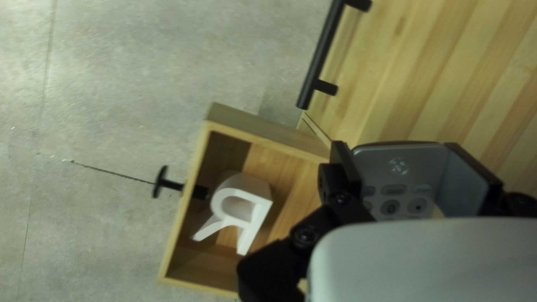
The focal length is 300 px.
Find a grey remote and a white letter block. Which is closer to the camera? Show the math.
Grey remote: pixel (391, 192), depth ≈ 15.5 cm
White letter block: pixel (257, 217), depth ≈ 27.4 cm
Compare the depths: 15.5 < 27.4
Answer: grey remote
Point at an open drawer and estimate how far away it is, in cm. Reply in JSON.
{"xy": [254, 126], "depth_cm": 24.7}
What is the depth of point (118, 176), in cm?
38.4
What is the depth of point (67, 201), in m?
0.390
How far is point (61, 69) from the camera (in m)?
0.333
